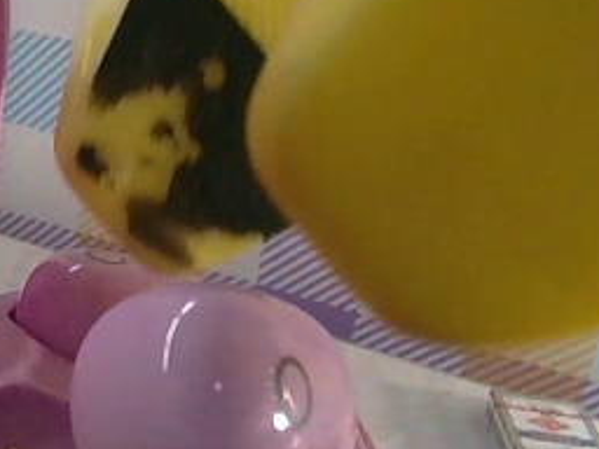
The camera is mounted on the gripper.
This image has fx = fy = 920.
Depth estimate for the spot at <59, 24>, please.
77.6 centimetres from the camera.

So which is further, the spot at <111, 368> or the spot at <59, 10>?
Looks like the spot at <59, 10>.

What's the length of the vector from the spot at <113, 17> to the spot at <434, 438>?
My estimate is 55.3 centimetres.

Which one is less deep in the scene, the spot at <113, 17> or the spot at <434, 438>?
The spot at <113, 17>.

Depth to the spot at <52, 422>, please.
7.8 centimetres from the camera.

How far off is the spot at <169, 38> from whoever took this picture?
It's 7.0 centimetres away.

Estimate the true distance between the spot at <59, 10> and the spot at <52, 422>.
It comes to 74.7 centimetres.

